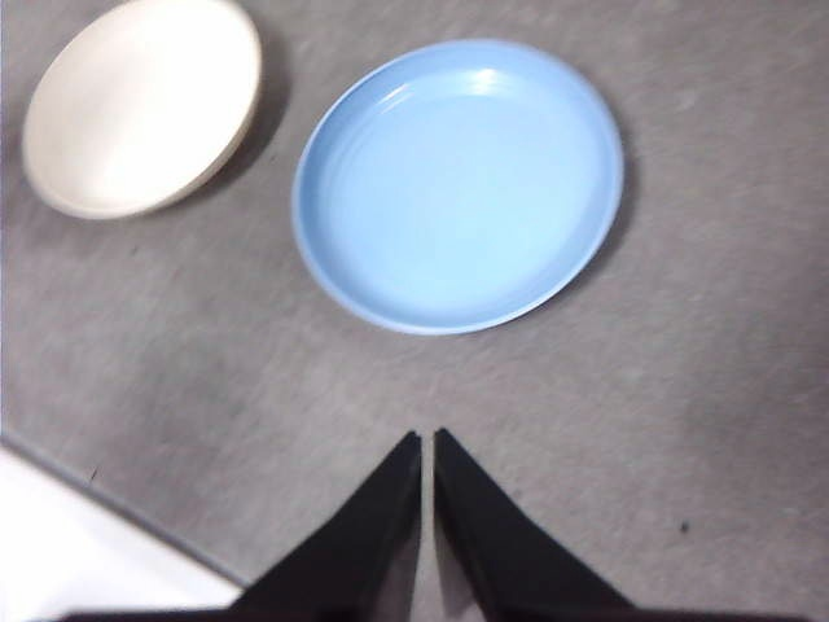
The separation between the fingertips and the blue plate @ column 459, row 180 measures 275 millimeters.
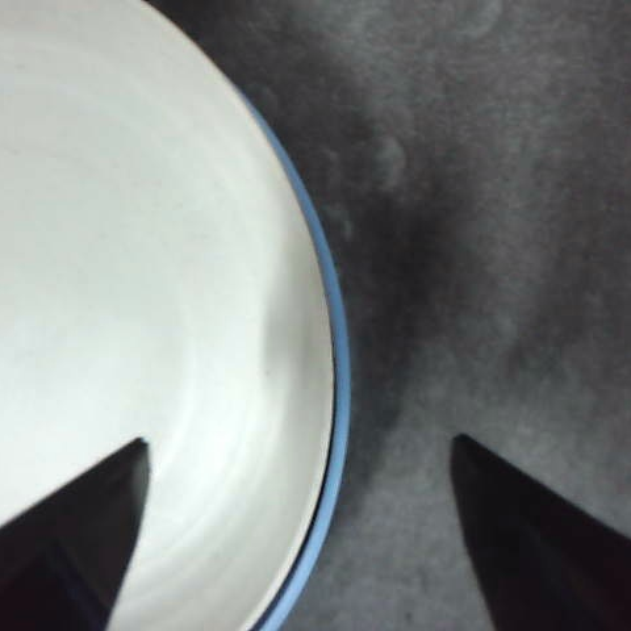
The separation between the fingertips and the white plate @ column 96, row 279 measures 92 millimeters.
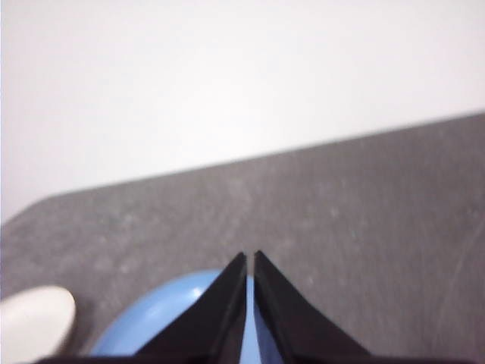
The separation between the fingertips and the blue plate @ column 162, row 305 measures 319 millimeters.
